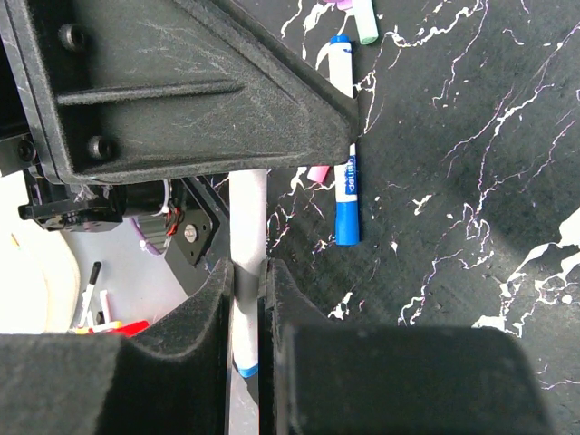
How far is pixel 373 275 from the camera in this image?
0.282m

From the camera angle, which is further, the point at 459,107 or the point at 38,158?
the point at 459,107

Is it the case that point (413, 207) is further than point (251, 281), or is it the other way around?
point (413, 207)

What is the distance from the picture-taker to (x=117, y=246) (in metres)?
0.574

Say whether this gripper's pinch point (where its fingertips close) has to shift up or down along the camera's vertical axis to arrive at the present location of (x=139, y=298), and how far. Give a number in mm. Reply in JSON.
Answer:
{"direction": "down", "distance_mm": 96}

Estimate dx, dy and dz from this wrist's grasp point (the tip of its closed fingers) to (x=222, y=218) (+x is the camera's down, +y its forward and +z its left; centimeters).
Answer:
(-1.7, 25.0, 5.4)

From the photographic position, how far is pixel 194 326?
8.1cm

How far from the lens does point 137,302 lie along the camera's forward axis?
0.551 metres

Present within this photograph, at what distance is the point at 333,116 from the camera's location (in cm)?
10.8

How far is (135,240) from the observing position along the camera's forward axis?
533mm

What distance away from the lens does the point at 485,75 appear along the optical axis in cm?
22.1

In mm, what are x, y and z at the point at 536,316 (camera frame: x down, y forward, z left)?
(54, 216, -133)

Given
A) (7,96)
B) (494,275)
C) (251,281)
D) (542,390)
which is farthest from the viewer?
(494,275)

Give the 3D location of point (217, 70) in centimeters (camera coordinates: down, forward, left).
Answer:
(-4.0, 10.6, 2.0)

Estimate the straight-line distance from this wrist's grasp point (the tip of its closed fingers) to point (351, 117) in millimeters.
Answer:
67

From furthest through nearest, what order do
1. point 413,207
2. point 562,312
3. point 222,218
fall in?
point 222,218
point 413,207
point 562,312

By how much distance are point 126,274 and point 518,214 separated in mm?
511

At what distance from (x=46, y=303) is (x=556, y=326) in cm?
71.9

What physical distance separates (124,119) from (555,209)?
208 mm

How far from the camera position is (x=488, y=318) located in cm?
23.3

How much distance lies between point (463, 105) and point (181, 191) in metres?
0.303

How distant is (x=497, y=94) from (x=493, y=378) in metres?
0.224

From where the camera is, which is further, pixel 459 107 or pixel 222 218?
pixel 222 218

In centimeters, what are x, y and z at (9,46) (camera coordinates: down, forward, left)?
(-4.3, 9.5, 7.0)

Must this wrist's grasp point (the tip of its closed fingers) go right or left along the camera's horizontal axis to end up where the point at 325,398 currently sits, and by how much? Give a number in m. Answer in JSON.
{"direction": "right", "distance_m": 0.018}

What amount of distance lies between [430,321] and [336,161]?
0.600 feet

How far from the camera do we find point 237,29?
0.334 feet
